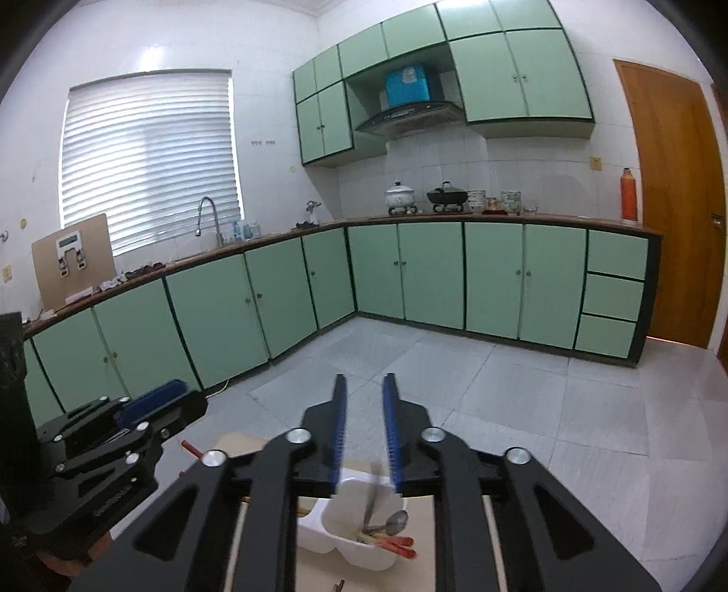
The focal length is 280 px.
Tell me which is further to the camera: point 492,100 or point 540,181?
point 540,181

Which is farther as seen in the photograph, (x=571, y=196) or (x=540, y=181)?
(x=540, y=181)

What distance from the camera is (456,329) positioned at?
182.0 cm

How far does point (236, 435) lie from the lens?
0.471m

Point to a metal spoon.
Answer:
(395, 523)

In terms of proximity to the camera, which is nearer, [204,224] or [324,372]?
[324,372]

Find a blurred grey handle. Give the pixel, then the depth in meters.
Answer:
(374, 487), 0.238 meters

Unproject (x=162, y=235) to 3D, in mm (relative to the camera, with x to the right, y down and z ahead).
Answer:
(-1386, -511, 1502)

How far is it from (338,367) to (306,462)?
1.614 meters

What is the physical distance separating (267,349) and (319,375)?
390 mm

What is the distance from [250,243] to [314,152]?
120.3 centimetres

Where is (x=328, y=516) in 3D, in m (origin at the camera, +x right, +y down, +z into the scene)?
(-0.034, 0.196, 0.213)

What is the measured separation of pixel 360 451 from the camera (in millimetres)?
1010

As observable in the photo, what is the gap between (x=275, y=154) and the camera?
6.802 feet

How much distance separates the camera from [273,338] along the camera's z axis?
5.586 ft

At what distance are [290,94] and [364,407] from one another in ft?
8.870

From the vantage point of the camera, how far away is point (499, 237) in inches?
54.86

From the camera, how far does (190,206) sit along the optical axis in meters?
1.621

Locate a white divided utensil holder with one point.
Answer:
(351, 553)

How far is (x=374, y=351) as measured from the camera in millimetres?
1783
